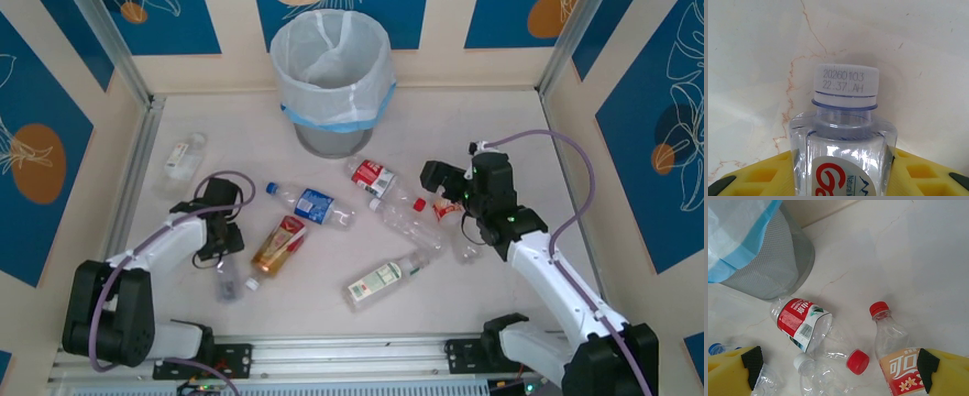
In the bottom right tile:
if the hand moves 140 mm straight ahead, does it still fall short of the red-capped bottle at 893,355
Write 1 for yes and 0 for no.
0
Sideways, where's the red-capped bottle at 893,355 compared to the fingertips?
Right: 0.067 m.
